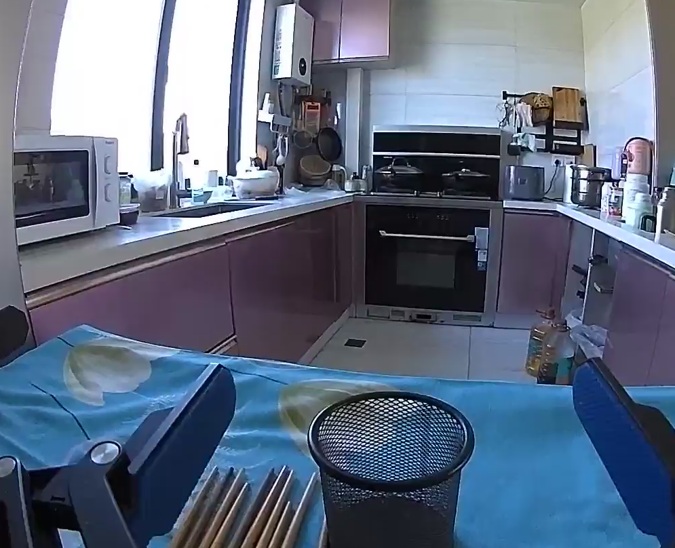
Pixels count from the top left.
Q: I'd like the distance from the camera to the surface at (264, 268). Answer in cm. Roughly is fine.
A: 154 cm
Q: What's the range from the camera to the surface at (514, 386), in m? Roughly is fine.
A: 0.39 m
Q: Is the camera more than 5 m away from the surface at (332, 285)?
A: no
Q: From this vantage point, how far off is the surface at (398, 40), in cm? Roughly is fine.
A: 273 cm
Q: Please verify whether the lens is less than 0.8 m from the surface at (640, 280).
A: no
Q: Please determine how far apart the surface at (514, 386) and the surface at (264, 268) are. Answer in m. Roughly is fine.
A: 1.24 m
